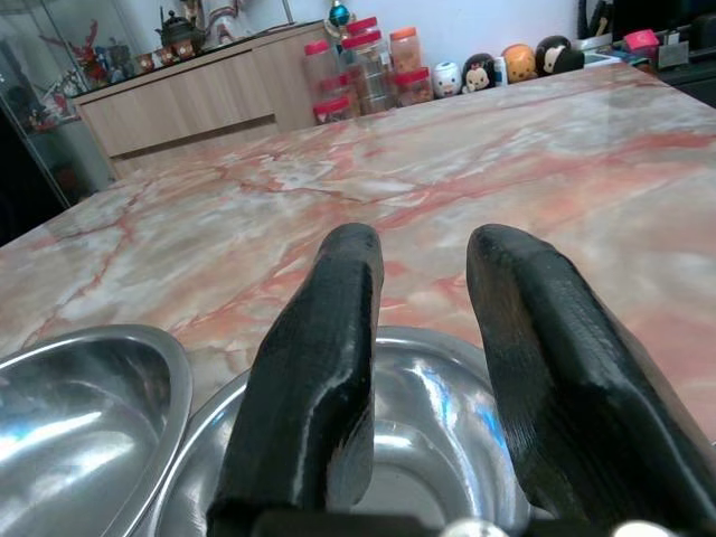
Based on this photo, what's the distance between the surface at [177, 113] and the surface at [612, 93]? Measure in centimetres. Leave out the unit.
100.7
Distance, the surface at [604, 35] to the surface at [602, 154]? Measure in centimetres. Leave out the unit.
114.5
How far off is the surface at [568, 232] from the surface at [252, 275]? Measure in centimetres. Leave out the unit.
22.6
